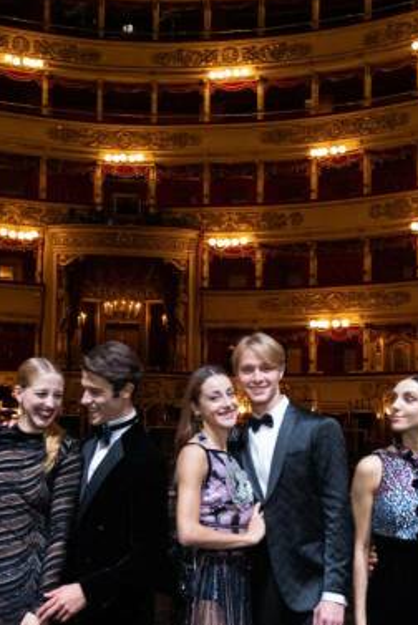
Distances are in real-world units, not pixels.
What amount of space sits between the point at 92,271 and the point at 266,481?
22885 mm

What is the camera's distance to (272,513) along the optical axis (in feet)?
11.1

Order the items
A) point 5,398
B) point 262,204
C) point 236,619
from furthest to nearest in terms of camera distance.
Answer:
point 262,204
point 5,398
point 236,619

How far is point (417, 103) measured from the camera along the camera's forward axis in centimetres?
2536

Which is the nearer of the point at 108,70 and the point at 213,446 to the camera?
the point at 213,446

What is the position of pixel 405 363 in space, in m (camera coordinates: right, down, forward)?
(5.39, 1.43, 24.93)

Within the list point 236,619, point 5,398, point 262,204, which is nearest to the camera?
point 236,619

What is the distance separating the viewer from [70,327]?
25635mm

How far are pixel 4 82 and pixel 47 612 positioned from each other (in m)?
26.7

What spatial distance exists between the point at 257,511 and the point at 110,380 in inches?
29.3

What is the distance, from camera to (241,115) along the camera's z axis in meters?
27.3

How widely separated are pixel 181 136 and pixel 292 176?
3.43 meters

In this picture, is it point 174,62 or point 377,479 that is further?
point 174,62

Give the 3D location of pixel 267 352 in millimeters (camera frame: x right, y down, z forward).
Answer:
(220, 151, 3396)

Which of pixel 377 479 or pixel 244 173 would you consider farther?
pixel 244 173

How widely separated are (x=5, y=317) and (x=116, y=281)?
10.7 ft

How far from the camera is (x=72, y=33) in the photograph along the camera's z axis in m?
27.8

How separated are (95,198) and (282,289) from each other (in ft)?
20.0

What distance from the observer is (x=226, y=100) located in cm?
2859

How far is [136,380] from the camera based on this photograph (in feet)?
11.1

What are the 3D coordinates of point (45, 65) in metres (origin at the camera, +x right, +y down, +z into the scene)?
(-4.71, -7.03, 27.14)

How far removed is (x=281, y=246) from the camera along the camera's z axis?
2666 cm

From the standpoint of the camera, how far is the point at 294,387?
2491 cm
